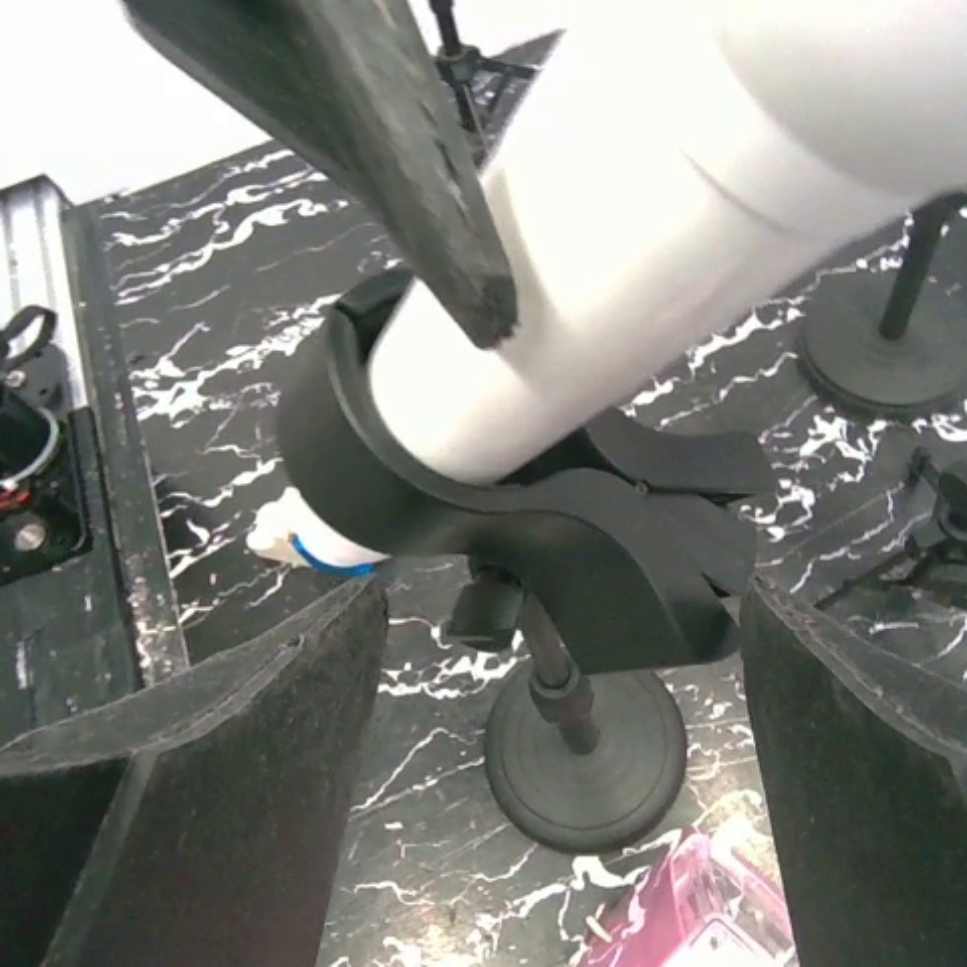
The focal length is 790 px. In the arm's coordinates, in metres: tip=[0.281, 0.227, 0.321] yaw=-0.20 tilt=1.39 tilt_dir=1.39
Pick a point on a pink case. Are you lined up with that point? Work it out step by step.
Pink case: at (702, 907)
Spot straight below the gripper: (559, 596)
Gap right in the picture ≈ 0.028 m
Gap up in the picture ≈ -0.047 m
Picture right, in the arm's axes = (cos(yaw), sin(yaw)) = (cos(-0.20), sin(-0.20)) = (0.980, -0.199)
Picture up, in the arm's axes = (-sin(yaw), cos(yaw)) = (0.199, 0.980)
Move = gap right × picture right + gap up × picture up = 0.028 × (0.980, -0.199) + (-0.047) × (0.199, 0.980) = (0.018, -0.052) m
Goal = tip + move = (0.281, 0.227) + (0.018, -0.052) = (0.299, 0.175) m
Distance to move = √(0.018² + (-0.052)²) = 0.055 m
Lined up (within 0.02 m)? 0.055 ≥ 0.02, so no
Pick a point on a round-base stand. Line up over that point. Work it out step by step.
Round-base stand: at (591, 804)
Spot straight below the gripper: (559, 596)
Gap right in the picture ≈ -0.017 m, ignoring height (the point only appears right of the landing spot because of the viewpoint)
Gap up in the picture ≈ 0.009 m, ignoring height (the point only appears below the landing spot because of the viewpoint)
Picture right, in the arm's axes = (cos(yaw), sin(yaw)) = (cos(-0.20), sin(-0.20)) = (0.980, -0.199)
Picture up, in the arm's axes = (-sin(yaw), cos(yaw)) = (0.199, 0.980)
Move = gap right × picture right + gap up × picture up = -0.017 × (0.980, -0.199) + 0.009 × (0.199, 0.980) = (-0.015, 0.012) m
Goal = tip + move = (0.281, 0.227) + (-0.015, 0.012) = (0.266, 0.239) m
Distance to move = √((-0.015)² + 0.012²) = 0.019 m
Lined up before the move (within 0.02 m)? 0.019 < 0.02, so yes
